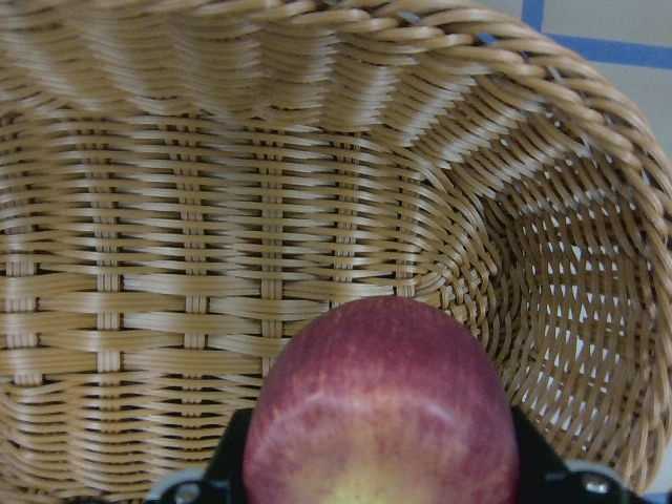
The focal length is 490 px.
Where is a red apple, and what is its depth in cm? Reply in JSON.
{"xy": [383, 408], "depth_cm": 12.1}
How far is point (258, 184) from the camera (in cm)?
20.5
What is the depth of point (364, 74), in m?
0.166
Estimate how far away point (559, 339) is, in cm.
21.8
